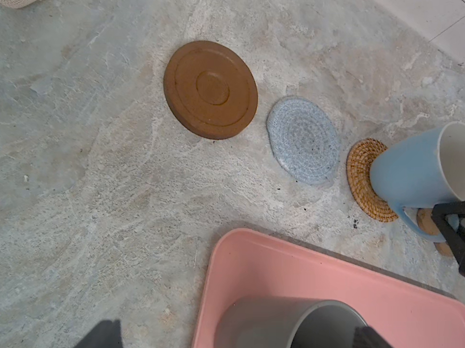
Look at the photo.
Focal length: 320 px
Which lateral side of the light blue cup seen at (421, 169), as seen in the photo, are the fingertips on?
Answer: left
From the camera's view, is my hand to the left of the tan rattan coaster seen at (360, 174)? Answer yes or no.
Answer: yes
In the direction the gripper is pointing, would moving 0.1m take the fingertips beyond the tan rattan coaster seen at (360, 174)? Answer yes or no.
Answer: no
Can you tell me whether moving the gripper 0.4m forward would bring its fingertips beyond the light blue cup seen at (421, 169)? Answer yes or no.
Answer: yes
